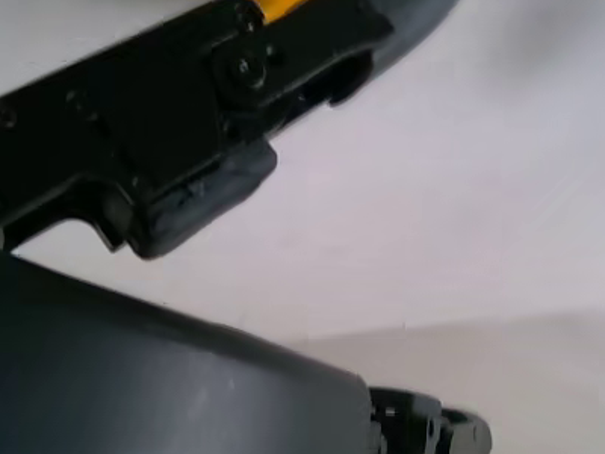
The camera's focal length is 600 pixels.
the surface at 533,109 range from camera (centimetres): 34.9
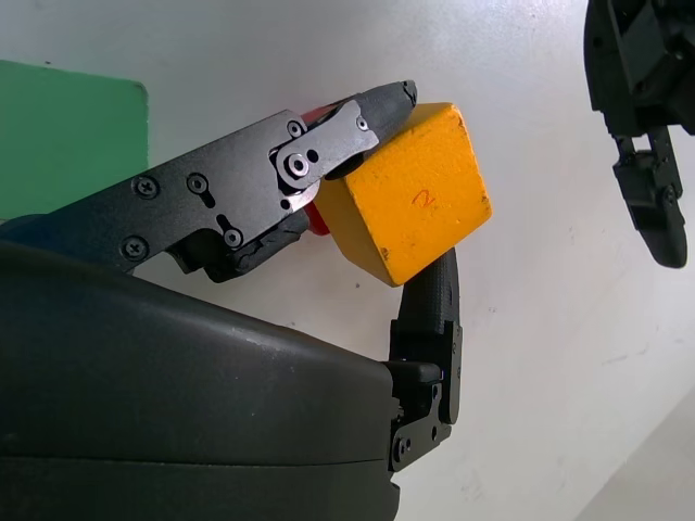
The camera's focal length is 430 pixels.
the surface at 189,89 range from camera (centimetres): 19.4
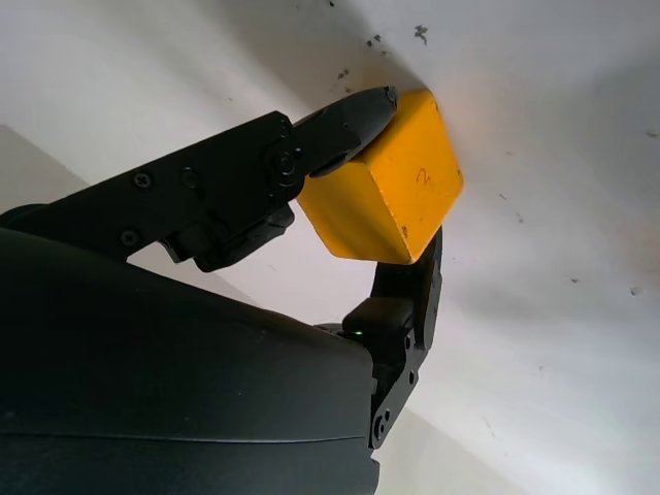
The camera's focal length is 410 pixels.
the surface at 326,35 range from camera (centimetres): 15.5
